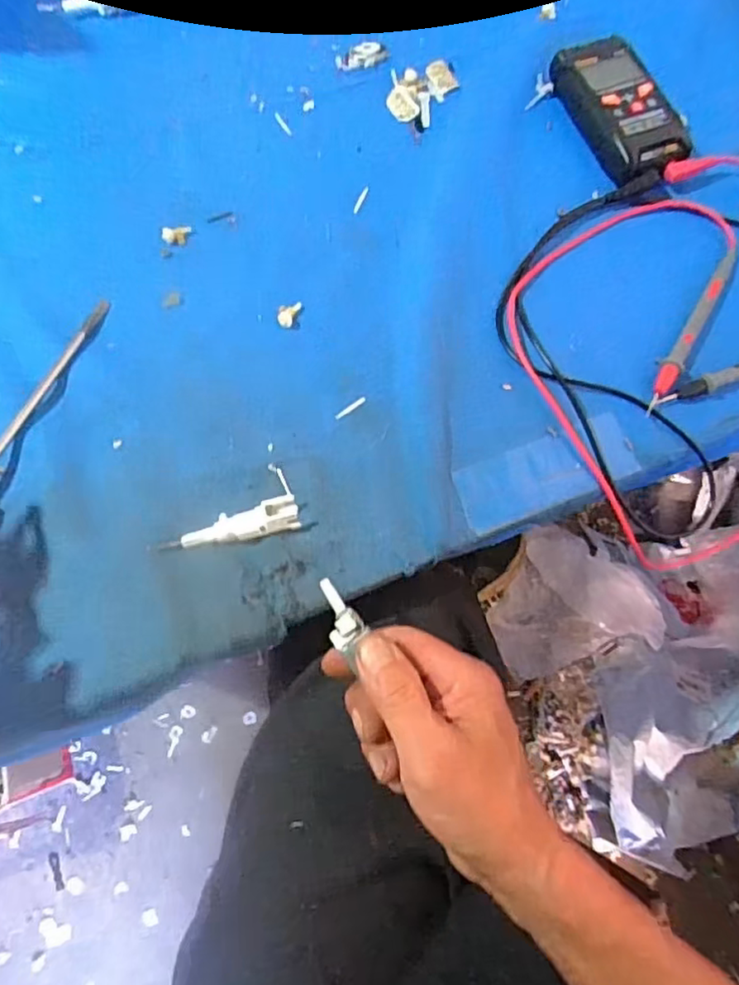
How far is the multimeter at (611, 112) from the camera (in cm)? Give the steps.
Edges: (577, 45), (660, 172)
Actual size: about 11.0 cm
Size in pixels = sqrt((660 - 577)^2 + (172 - 45)^2) = 152 px
Focal length: about 620 px
Depth = focal length * actual size / size in pixels = 620 * 11.0 / 152 = 44.9 cm
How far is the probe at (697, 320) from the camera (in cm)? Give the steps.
Edges: (738, 252), (650, 408)
Actual size: about 11.9 cm
Size in pixels = sqrt((738 - 650)^2 + (408 - 252)^2) = 179 px
Depth = focal length * actual size / size in pixels = 620 * 11.9 / 179 = 41.2 cm
